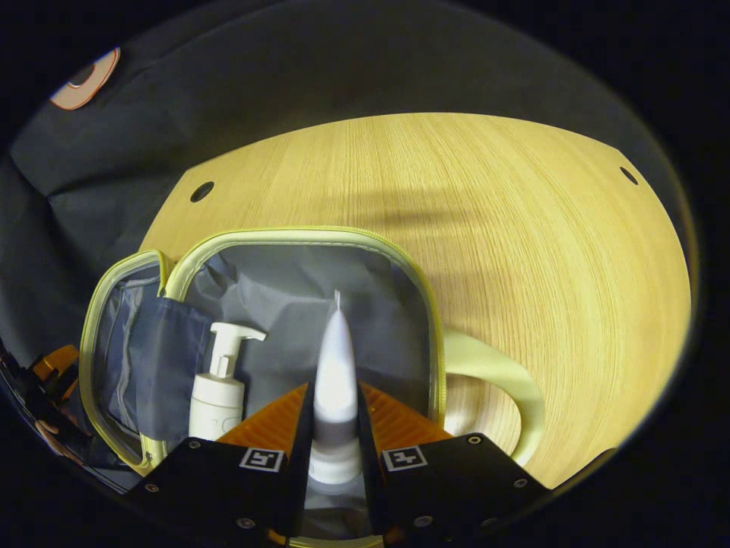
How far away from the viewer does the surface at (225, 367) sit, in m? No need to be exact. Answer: 0.15 meters
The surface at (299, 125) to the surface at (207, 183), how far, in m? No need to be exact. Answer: 0.21 meters
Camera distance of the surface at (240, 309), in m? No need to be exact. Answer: 0.21 meters
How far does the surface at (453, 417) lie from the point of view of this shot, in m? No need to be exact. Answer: 0.15 meters
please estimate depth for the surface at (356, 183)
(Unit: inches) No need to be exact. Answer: 11 inches
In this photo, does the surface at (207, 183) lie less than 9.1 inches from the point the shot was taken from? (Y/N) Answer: N
